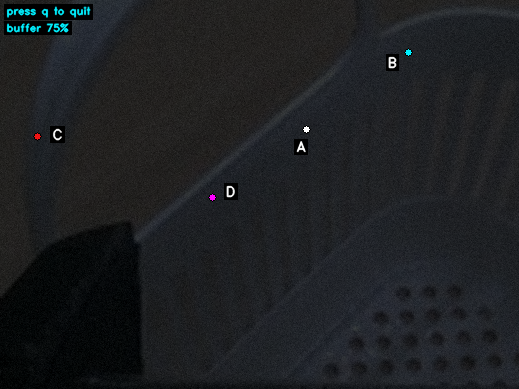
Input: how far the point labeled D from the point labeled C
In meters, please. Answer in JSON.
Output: {"estimate_m": 0.051}
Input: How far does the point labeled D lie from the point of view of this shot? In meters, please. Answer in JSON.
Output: {"estimate_m": 0.169}
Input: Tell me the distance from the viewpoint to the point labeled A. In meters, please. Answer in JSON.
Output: {"estimate_m": 0.182}
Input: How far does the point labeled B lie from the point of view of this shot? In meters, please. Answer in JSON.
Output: {"estimate_m": 0.192}
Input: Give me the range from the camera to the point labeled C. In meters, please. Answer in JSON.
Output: {"estimate_m": 0.125}
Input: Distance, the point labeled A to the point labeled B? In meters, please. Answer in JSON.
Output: {"estimate_m": 0.034}
